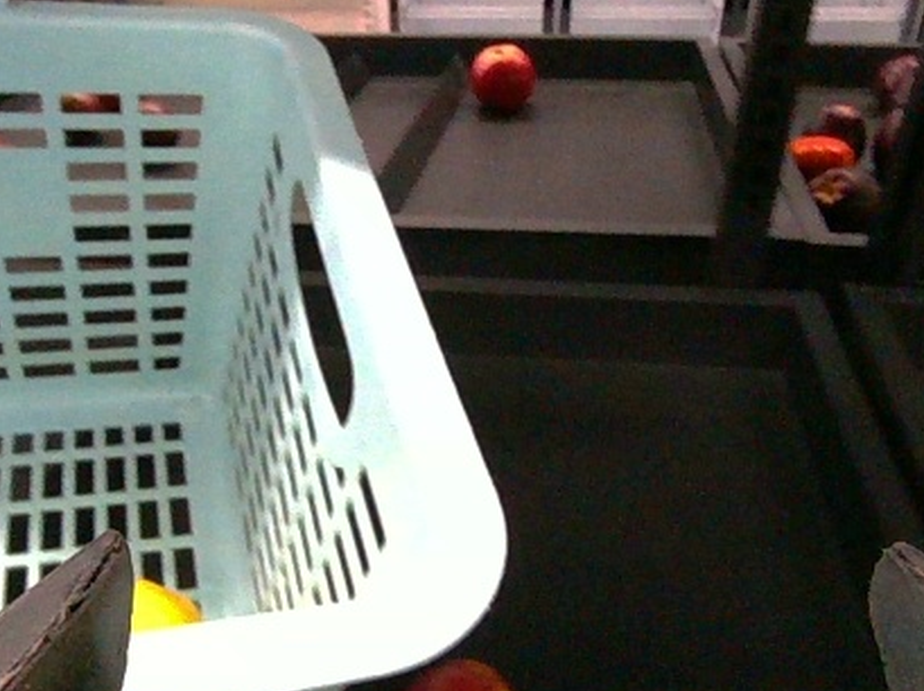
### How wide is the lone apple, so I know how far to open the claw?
Close to 0.10 m.

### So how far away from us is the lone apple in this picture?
Looks like 1.27 m.

